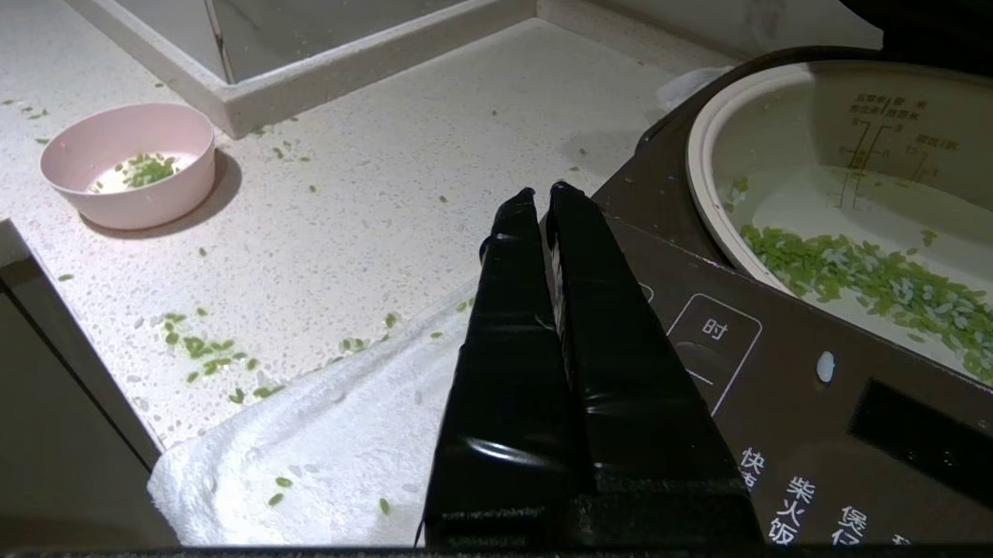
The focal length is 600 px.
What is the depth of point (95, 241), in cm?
43.5
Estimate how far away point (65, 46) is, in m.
0.633
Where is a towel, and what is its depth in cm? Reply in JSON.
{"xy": [304, 475], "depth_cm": 31.2}
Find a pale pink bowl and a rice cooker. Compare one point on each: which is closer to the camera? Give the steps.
Pale pink bowl: at (150, 127), depth ≈ 49.3 cm
Rice cooker: at (872, 176), depth ≈ 35.9 cm
Depths: 35.9 < 49.3
Closer: rice cooker
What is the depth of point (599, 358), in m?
0.085
